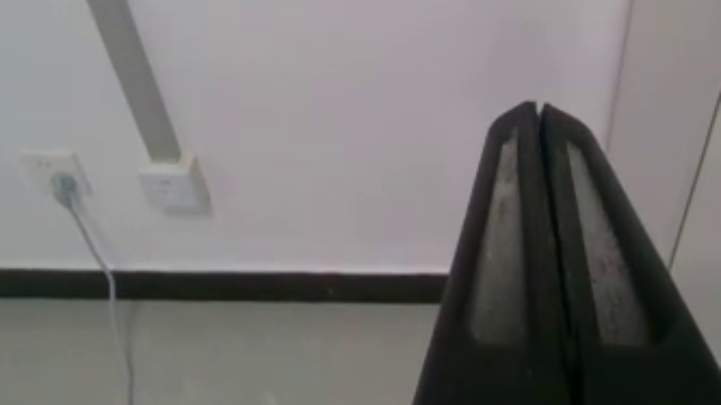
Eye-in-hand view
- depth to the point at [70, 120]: 1008 mm
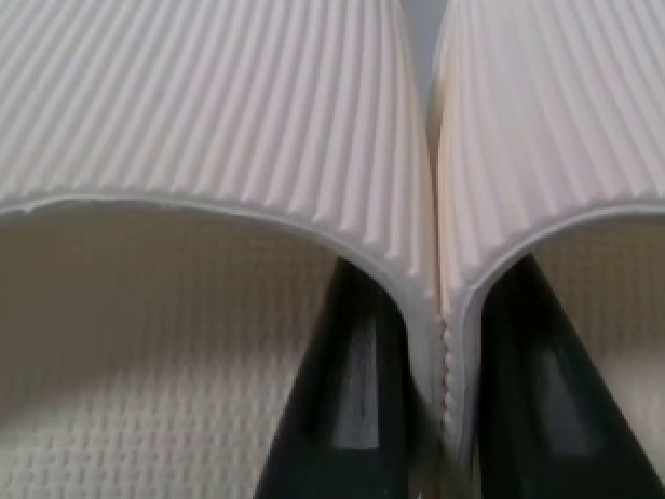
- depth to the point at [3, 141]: 105 mm
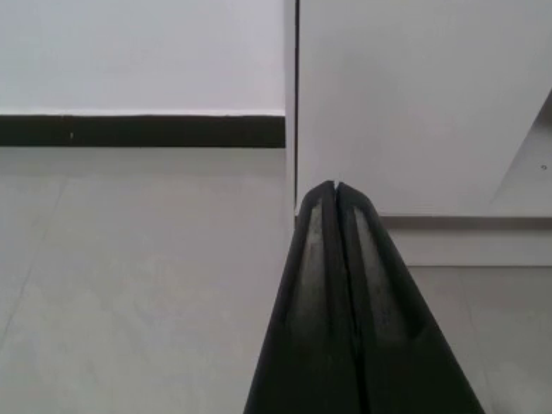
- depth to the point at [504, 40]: 427 mm
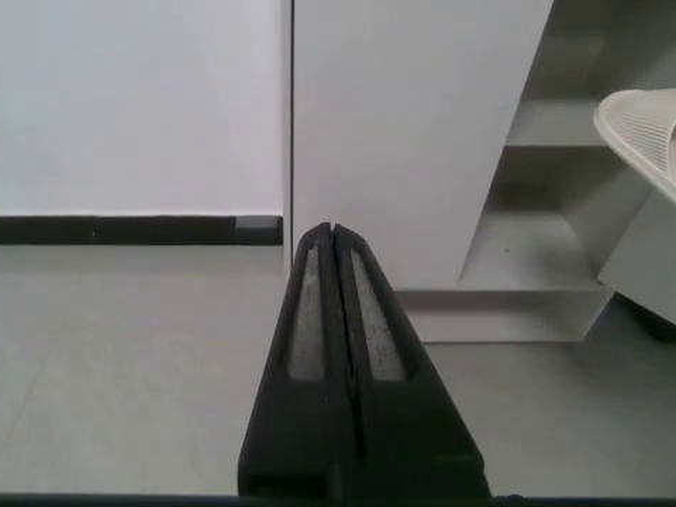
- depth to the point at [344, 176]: 604 mm
